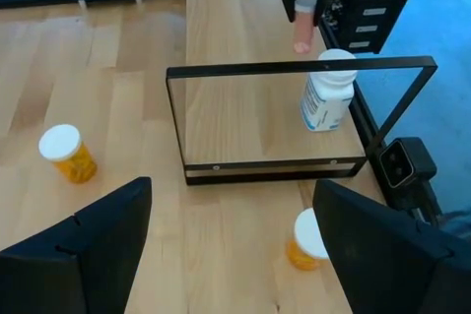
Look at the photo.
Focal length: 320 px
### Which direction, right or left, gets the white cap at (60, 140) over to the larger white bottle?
right

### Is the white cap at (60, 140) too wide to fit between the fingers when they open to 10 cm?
no

